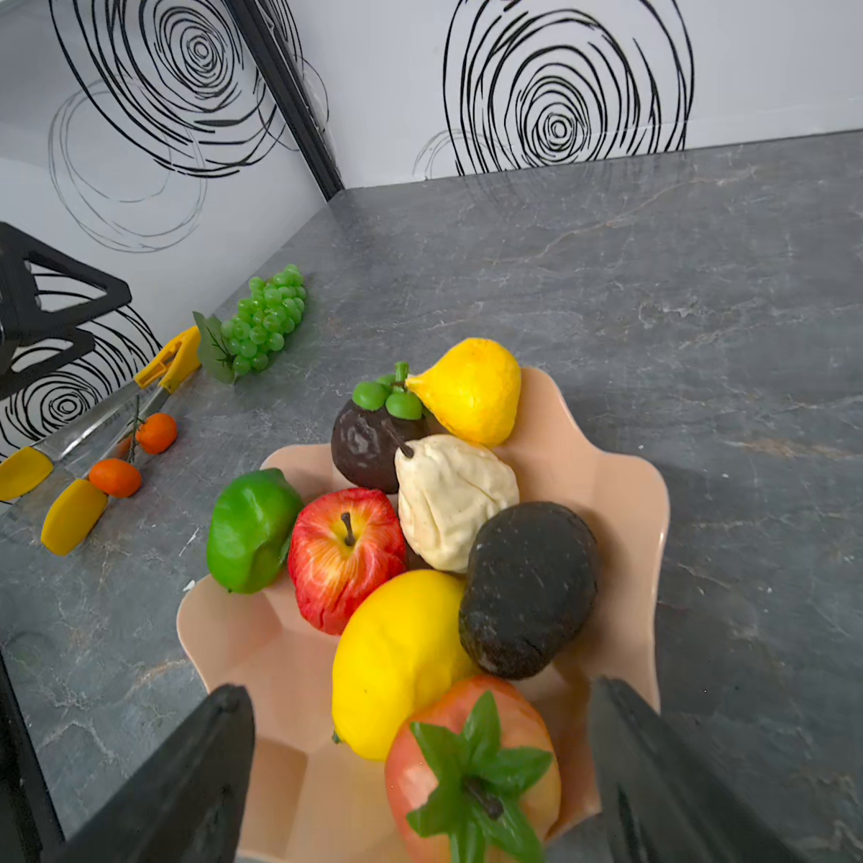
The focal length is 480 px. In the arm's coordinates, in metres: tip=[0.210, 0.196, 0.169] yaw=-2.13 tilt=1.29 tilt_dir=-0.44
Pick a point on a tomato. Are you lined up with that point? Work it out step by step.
Tomato: pixel (472, 770)
Where the gripper would land if lowered straight down: (510, 790)
Gap right in the image ≈ -0.010 m
Gap up in the image ≈ 0.005 m
Image right, in the arm's axes = (cos(yaw), sin(yaw)) = (cos(-2.13), sin(-2.13)) = (-0.531, -0.848)
Image up, in the arm's axes = (-sin(yaw), cos(yaw)) = (0.848, -0.531)
Move = gap right × image right + gap up × image up = -0.010 × (-0.531, -0.848) + 0.005 × (0.848, -0.531) = (0.010, 0.006) m
New position = tip + move = (0.210, 0.196) + (0.010, 0.006) = (0.220, 0.202) m
Length of the move = √(0.010² + 0.006²) = 0.012 m
Lined up (within 0.02 m)? 0.012 < 0.02, so yes
